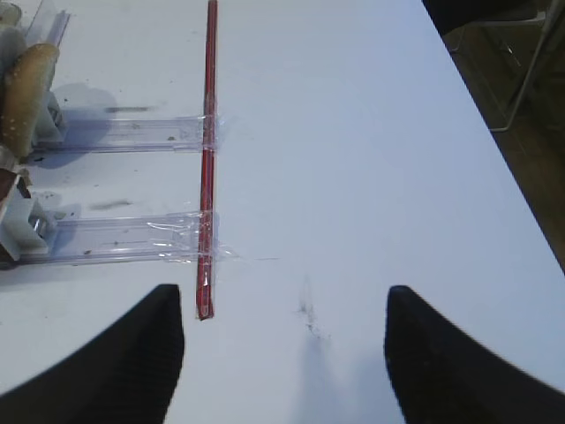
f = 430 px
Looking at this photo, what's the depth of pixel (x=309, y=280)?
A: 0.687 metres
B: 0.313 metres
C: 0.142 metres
B
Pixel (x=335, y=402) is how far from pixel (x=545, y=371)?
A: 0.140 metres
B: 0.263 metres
A
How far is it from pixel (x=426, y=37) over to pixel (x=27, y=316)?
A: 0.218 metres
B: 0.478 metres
B
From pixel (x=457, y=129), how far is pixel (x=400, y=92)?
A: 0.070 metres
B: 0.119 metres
A
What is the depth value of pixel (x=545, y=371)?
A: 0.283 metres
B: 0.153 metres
A
